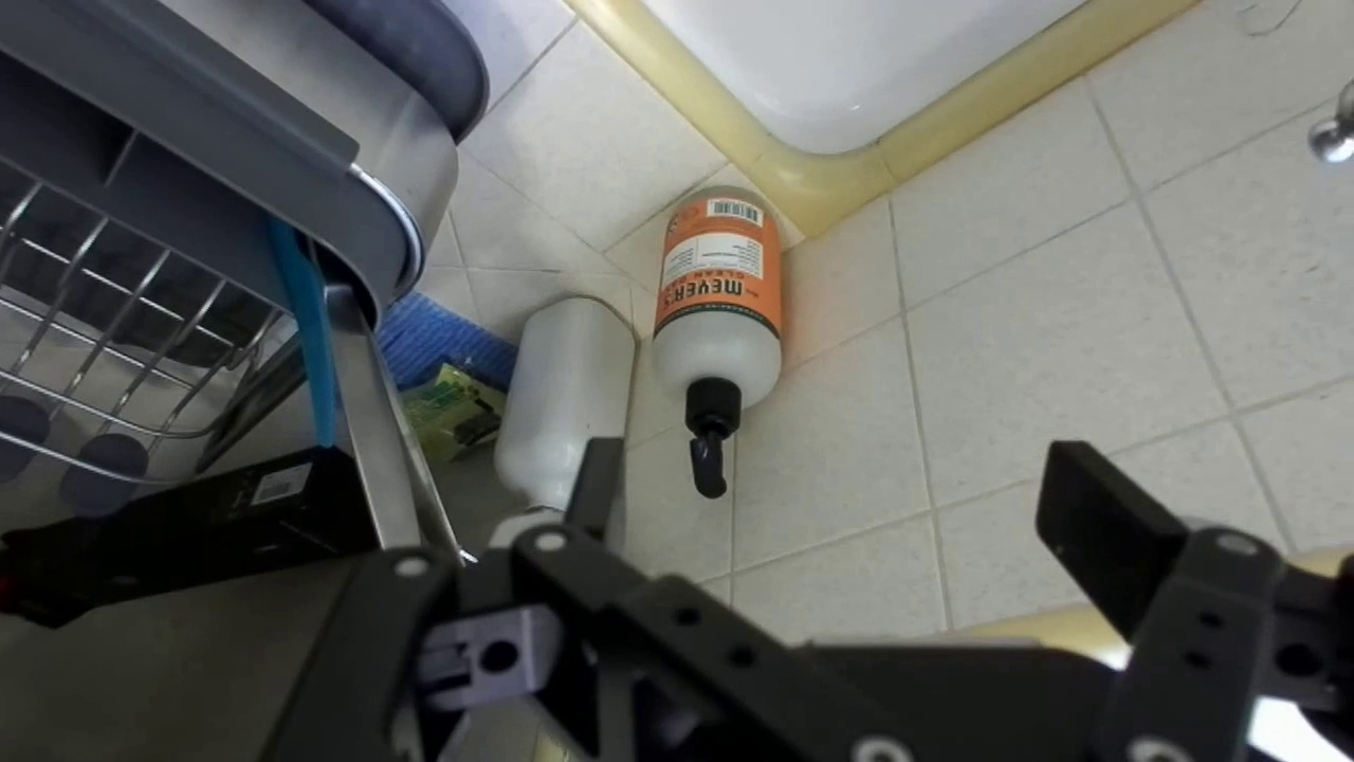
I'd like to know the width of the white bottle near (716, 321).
~6.3cm.
